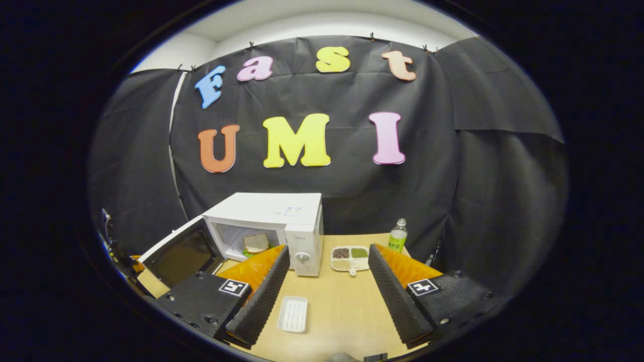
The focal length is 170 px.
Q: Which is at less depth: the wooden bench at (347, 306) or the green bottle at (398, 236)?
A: The wooden bench.
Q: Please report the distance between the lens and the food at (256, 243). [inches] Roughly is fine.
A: Around 23 in.
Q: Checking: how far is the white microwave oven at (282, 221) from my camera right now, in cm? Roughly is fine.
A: Around 45 cm.
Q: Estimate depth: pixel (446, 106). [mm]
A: Around 616 mm.
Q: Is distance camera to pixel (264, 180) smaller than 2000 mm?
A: Yes.
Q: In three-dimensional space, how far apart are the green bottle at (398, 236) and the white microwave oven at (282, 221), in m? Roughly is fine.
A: Around 0.39 m.
